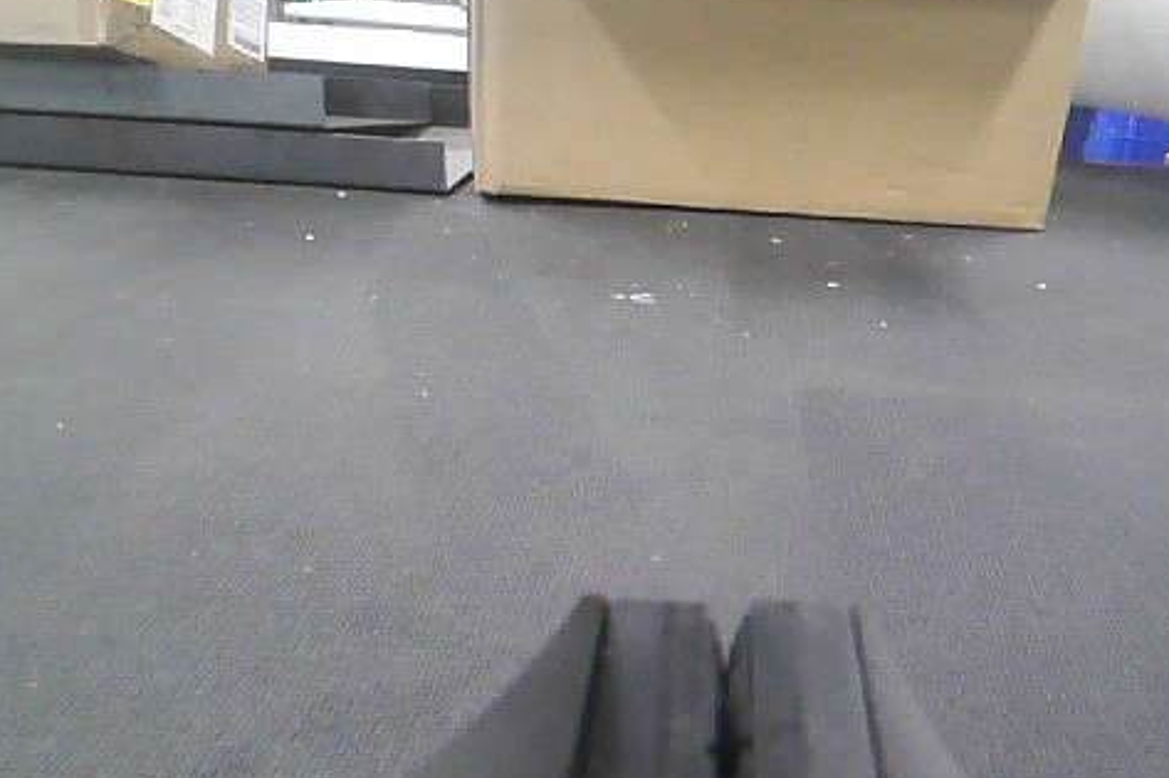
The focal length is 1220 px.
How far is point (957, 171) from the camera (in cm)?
95.1
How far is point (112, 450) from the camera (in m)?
0.491
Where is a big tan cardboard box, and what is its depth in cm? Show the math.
Pixel: (774, 50)
Endpoints: (473, 55), (1076, 55)
Size in the image = 1076 − 473 = 603 px
True size ≈ 44.7 cm
Depth = focal length × true size ÷ size in the image = 1220 × 44.7 ÷ 603 = 90.4 cm
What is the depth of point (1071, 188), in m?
1.136
